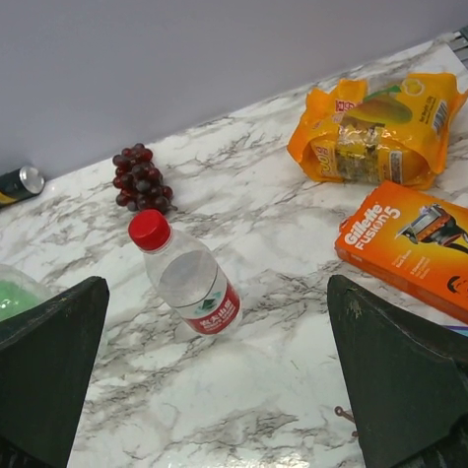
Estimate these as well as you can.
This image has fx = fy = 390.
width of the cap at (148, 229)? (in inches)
1.2 inches
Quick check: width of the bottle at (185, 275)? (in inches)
2.3 inches
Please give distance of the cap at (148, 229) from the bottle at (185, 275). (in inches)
2.3 inches
